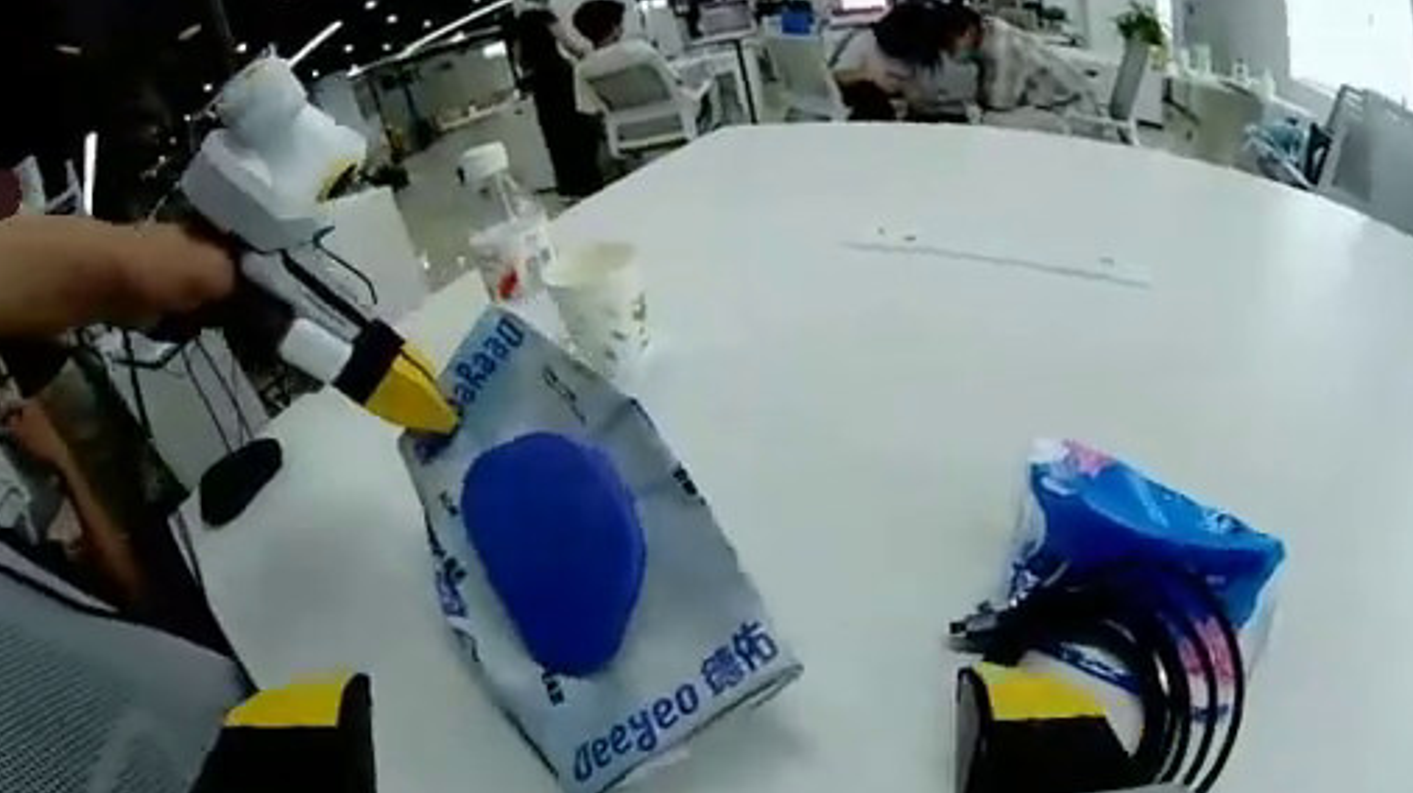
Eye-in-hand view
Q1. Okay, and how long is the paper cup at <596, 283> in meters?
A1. 0.100 m.

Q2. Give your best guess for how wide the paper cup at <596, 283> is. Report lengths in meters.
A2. 0.056 m.

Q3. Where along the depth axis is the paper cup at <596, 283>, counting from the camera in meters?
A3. 0.380 m.

